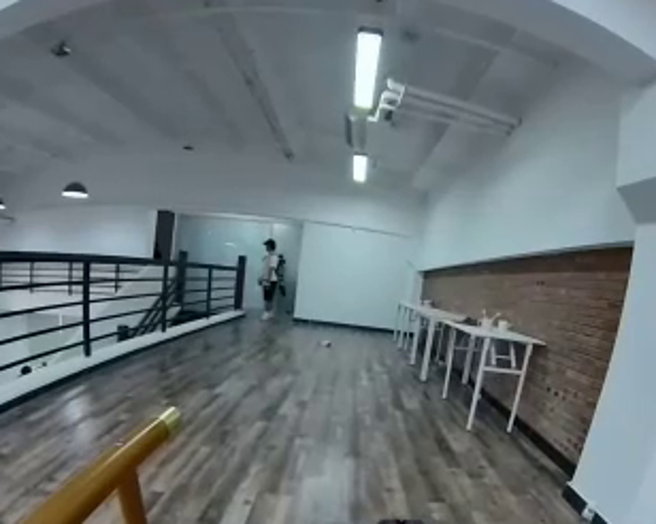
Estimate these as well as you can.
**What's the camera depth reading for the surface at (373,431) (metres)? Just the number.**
1.91

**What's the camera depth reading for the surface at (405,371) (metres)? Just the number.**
3.54

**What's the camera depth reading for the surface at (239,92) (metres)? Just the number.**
4.48

